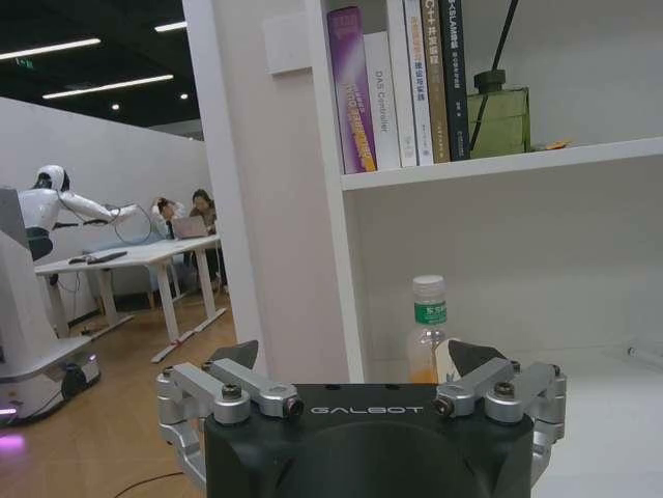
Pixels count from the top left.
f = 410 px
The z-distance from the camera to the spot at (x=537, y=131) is 0.667 m.
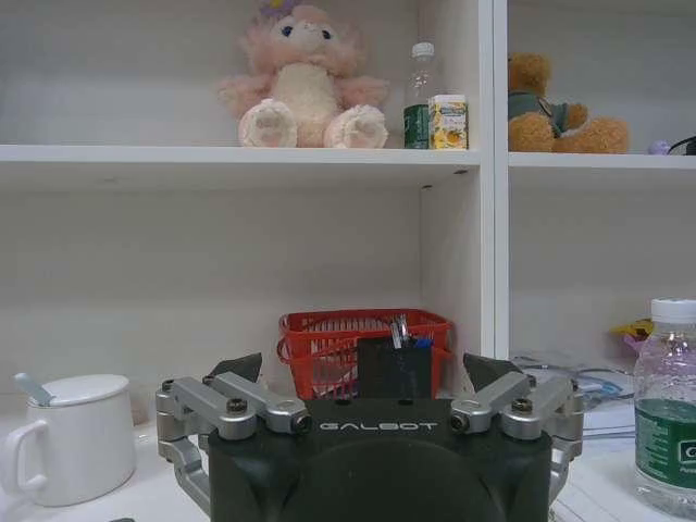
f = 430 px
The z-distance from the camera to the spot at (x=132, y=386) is 0.701 m.
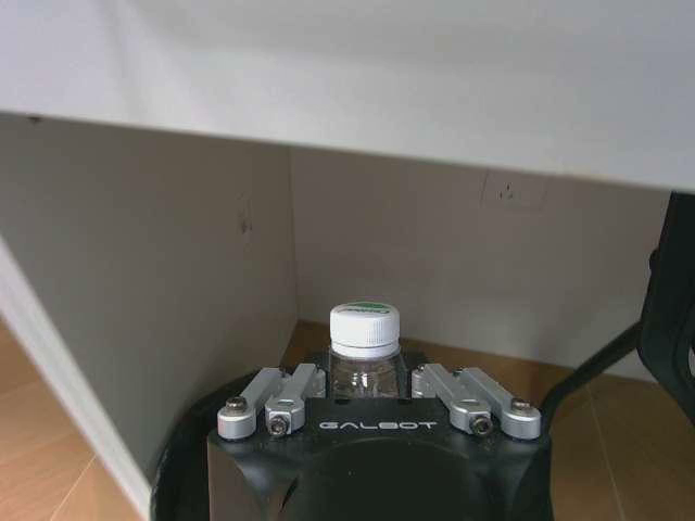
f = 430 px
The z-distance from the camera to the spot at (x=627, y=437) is 0.739 m.
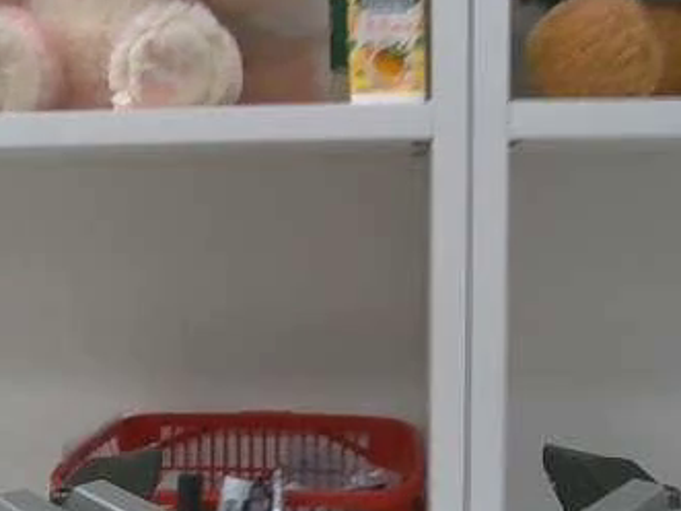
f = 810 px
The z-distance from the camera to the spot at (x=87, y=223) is 0.676 m.
